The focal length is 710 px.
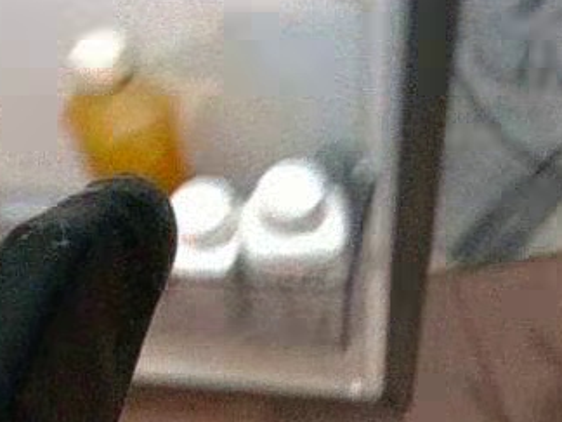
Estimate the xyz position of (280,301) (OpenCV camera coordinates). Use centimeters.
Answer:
(0.0, 5.5, 44.6)

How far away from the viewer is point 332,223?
16.43 inches

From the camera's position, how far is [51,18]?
444 millimetres

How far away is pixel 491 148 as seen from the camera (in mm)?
1124

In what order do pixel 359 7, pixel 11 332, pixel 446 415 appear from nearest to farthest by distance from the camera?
pixel 11 332 → pixel 359 7 → pixel 446 415

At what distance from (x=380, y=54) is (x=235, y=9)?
91 millimetres

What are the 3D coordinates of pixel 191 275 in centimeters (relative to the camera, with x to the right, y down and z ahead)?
(-5.4, 3.8, 44.0)

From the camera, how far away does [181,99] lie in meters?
0.481

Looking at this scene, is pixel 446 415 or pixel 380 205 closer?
pixel 380 205

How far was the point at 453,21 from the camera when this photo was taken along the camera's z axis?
385mm

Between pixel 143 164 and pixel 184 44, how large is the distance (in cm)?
8.1

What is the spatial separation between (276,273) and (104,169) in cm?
11.9

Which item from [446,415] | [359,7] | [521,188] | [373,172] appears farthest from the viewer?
[521,188]

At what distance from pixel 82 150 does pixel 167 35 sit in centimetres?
8.7

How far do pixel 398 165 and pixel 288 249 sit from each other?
3.96 inches

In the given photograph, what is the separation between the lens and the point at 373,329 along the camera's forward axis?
0.625 meters

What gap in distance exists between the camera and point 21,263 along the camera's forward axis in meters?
0.074

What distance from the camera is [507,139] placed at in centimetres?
113.6

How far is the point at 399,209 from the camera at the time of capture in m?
0.496

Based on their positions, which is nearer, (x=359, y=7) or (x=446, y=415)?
(x=359, y=7)

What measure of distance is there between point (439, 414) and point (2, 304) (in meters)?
0.891

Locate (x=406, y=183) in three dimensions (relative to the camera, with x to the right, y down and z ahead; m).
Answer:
(0.086, -0.019, 0.478)

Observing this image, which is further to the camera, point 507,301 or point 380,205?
point 507,301
